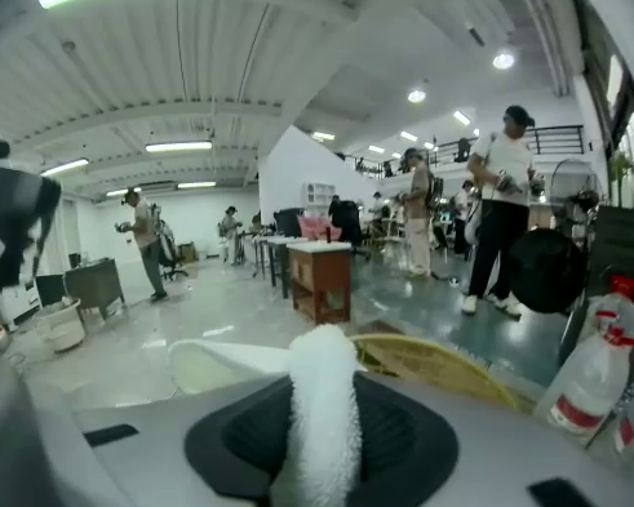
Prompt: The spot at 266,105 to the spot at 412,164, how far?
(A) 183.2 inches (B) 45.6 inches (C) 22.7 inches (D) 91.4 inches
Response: D

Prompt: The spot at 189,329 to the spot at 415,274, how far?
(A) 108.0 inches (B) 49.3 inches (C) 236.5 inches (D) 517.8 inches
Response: A

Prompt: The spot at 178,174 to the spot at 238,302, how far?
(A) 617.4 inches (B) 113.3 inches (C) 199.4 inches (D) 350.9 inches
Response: C

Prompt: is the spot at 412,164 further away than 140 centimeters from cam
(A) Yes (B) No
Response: A

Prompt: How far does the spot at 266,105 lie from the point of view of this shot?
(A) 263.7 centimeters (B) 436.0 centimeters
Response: A

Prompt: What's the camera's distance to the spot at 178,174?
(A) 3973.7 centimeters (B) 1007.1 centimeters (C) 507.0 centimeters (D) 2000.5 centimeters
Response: C

